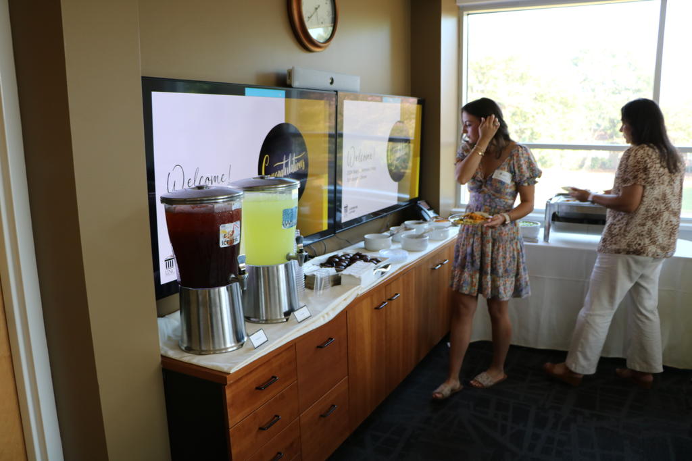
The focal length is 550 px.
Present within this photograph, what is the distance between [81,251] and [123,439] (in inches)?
21.3

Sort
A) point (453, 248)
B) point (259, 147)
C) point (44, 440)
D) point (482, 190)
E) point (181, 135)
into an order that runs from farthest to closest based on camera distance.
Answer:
point (453, 248) > point (482, 190) > point (259, 147) > point (181, 135) > point (44, 440)

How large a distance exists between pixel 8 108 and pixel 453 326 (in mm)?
2134

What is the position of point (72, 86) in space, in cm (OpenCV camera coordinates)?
(-63, -33, 126)

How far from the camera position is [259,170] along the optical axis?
216 cm

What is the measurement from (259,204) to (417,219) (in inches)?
86.8

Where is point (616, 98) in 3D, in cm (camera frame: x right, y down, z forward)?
(185, -90, 373)

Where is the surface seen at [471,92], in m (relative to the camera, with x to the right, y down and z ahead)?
(0.95, -1.04, 4.13)

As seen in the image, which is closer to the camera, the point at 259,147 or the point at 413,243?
the point at 259,147

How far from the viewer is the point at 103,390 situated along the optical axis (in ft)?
4.63

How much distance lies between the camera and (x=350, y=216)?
2.94 metres

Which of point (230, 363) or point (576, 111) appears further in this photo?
point (576, 111)

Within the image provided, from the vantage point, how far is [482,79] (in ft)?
13.4

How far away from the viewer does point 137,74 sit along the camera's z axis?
4.65 feet

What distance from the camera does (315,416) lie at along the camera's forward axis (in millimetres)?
1997

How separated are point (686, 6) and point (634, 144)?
155 cm

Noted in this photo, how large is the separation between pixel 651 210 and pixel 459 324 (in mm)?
1069

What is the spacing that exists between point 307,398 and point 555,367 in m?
1.62

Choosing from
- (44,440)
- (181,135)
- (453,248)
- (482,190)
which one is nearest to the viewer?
(44,440)

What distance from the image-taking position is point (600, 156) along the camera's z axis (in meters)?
3.85

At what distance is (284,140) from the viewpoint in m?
2.29

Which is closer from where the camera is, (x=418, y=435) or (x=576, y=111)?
(x=418, y=435)

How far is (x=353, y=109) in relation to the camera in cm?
283
